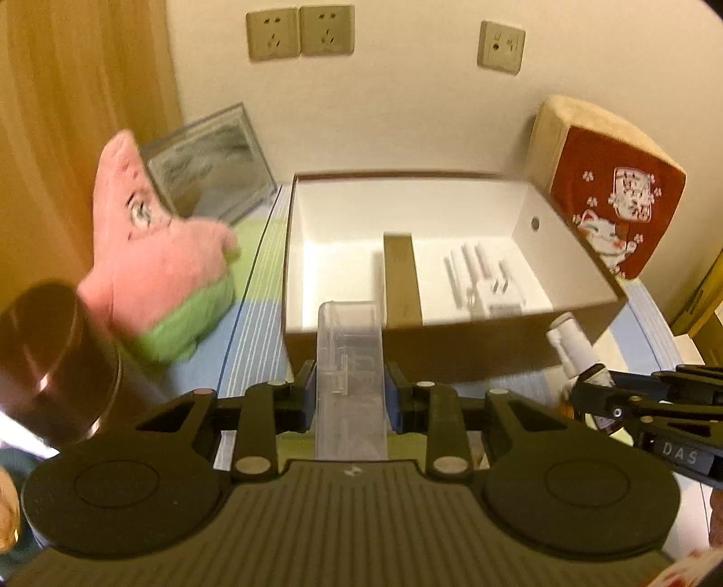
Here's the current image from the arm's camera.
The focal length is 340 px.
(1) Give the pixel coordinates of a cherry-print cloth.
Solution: I can't tell, because I don't see any cherry-print cloth.
(2) Let me know the depth of the spot at (266, 50). No need to be exact.
Solution: 0.43 m
(3) Distance of the brown box seen at (452, 352) from the lens? No need to be exact.
Solution: 0.27 m
